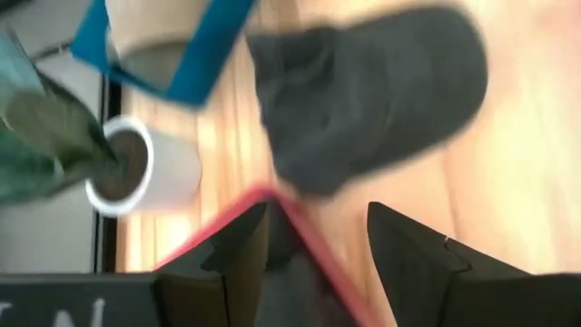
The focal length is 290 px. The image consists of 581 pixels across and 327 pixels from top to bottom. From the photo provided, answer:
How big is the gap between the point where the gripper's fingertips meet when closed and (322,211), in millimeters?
176

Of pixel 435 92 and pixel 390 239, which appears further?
pixel 435 92

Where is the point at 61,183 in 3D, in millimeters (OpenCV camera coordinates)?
(-173, 13, 216)

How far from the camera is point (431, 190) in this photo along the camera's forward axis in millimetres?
253

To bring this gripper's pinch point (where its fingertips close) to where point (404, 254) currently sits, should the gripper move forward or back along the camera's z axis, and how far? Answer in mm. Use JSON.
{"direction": "back", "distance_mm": 32}

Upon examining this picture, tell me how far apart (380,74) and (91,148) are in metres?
0.25

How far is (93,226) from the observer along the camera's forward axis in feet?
1.24

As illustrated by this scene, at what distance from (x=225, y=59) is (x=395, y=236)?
1.086 ft

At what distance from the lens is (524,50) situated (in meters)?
0.25

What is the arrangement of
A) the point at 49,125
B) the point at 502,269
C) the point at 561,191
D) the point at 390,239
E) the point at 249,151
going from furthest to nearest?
the point at 249,151, the point at 561,191, the point at 49,125, the point at 390,239, the point at 502,269

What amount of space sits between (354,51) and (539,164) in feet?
0.56

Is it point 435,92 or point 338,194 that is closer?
point 435,92

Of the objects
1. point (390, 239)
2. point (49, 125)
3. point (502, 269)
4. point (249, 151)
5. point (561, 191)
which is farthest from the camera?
point (249, 151)

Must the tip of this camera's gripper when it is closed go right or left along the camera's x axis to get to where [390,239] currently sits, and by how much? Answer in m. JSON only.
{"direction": "right", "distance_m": 0.018}

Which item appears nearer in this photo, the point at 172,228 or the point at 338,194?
the point at 338,194

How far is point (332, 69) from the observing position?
0.26m

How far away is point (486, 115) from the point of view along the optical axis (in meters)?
0.25

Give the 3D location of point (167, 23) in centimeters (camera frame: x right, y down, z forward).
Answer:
(-13.0, -14.8, 30.2)

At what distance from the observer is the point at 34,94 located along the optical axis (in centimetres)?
15.0

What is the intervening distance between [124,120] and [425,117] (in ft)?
0.96

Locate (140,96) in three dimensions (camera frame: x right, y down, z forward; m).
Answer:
(-0.213, -0.097, 0.407)

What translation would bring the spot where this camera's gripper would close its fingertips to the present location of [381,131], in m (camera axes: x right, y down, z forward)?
(0.064, -0.048, 0.134)

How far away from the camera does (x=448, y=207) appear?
0.807ft

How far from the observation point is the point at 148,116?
0.39 m

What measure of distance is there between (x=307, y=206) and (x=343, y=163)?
6.6cm

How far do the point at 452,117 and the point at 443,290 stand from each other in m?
0.22

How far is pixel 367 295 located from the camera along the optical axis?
0.839ft
